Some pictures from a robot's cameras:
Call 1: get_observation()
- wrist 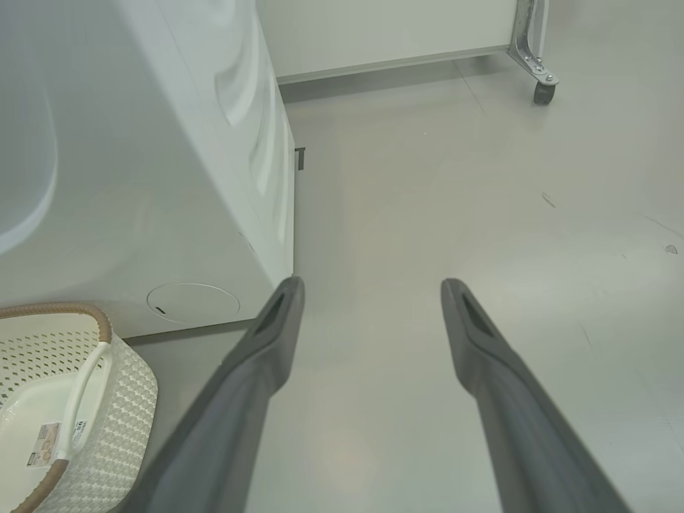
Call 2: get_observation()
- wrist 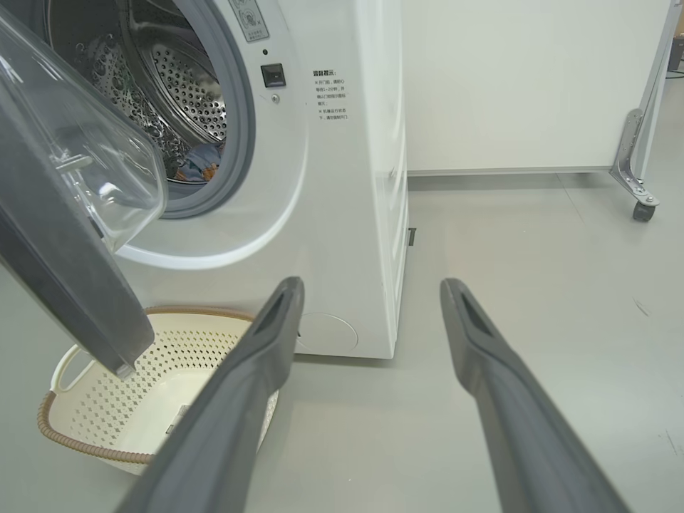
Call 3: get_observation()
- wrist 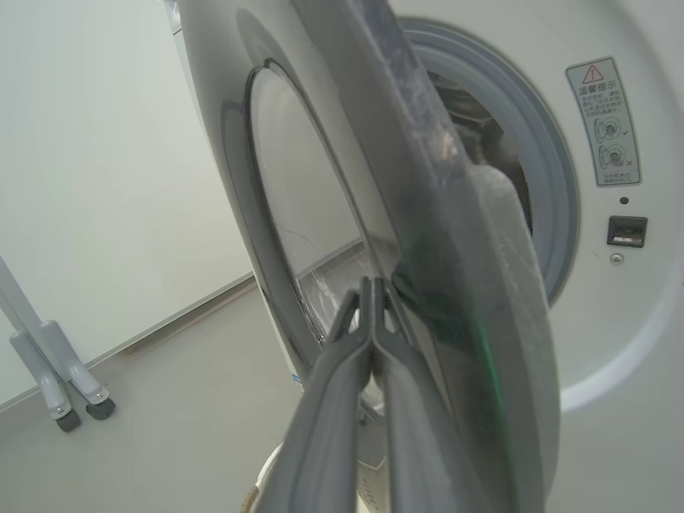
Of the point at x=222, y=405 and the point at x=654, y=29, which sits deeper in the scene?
The point at x=222, y=405

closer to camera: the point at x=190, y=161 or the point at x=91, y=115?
The point at x=91, y=115

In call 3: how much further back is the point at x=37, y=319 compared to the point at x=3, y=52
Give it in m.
0.145m

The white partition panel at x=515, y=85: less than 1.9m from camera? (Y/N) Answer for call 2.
Y

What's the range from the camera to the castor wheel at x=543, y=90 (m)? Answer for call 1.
0.745m

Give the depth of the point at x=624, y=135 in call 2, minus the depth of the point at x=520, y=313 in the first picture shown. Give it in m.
0.369m

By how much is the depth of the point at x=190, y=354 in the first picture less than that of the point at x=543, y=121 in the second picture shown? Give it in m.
0.361m

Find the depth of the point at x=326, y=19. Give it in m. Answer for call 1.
0.739m

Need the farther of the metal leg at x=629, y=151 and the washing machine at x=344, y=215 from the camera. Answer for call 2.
The metal leg

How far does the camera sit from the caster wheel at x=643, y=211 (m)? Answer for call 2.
0.791m

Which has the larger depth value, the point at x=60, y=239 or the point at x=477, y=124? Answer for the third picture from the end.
The point at x=477, y=124

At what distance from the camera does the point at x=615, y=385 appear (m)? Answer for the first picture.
0.402m

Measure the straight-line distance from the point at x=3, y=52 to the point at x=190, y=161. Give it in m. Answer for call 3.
0.480m

